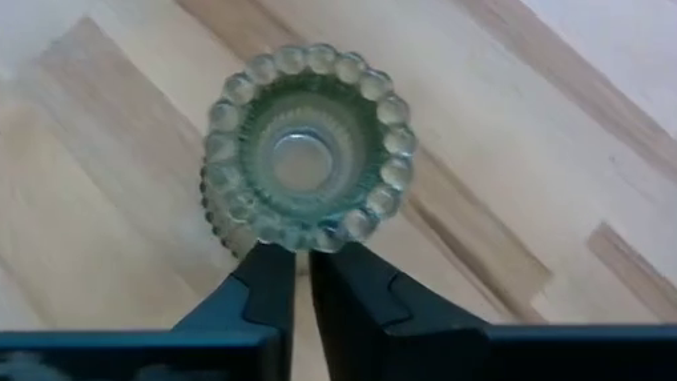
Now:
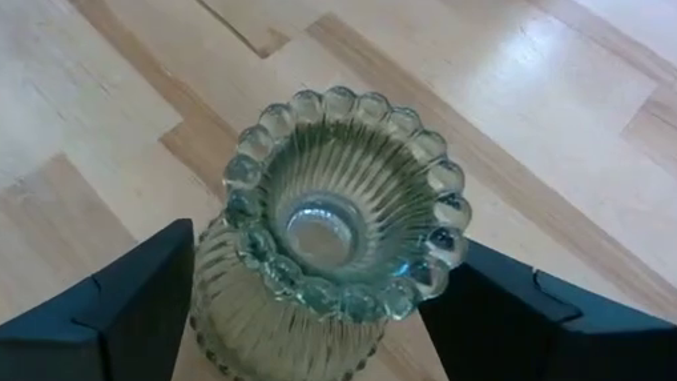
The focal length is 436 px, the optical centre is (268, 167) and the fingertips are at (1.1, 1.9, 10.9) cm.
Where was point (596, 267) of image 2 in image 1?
[585, 107]
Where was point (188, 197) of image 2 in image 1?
[205, 53]
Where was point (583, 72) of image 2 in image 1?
out of view
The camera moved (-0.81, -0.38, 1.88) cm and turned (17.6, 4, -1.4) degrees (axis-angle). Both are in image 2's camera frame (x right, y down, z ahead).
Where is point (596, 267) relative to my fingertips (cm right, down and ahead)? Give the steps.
Same point in image 1: (585, 107)
Lens distortion: small
With the camera's turn undone = (585, 107) rotated by (-17.6, -4, 1.4) degrees = (542, 249)
Shift in x = 542 - 596 = -54 px
Pixels from centre = 542 - 268 = 274 px
Depth = (focal length · move right - pixels from centre · move ahead) / shift = (436 · (-0.81) - 274 · 1.88) / (-54) = (-353.16 - 515.12) / (-54) = -868.28 / (-54) = 16.1 cm
Right of the camera ≈ 12.3 cm
Down from the camera ≈ 3.7 cm
From the fingertips = (right, down, depth) - fingertips = (12.3, 3.7, 16.1) - (1.1, 1.9, 10.9) = (11.2, 1.8, 5.2) cm
Between the fingers? no
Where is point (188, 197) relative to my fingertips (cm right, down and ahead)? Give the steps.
Same point in image 1: (205, 53)
Lens distortion: small
With the camera's turn undone = (205, 53) rotated by (-17.6, -4, 1.4) degrees = (177, 187)
Shift in x = 177 - 188 = -11 px
Pixels from centre = 177 - 268 = -91 px
Depth = (focal length · move right - pixels from centre · move ahead) / shift = (436 · (-0.81) - (-91) · 1.88) / (-11) = (-353.16 - (-171.08)) / (-11) = -182.08 / (-11) = 16.6 cm
Right of the camera = (x - centre x) · depth / focal length = (188 - 268) · 16.6 / 436 = -3.0 cm
Down from the camera = (y - centre y) · depth / focal length = (197 - 167) · 16.6 / 436 = 1.1 cm
From the fingertips = (right, down, depth) - fingertips = (-3.0, 1.1, 16.6) - (1.1, 1.9, 10.9) = (-4.1, -0.8, 5.7) cm
Between the fingers? no
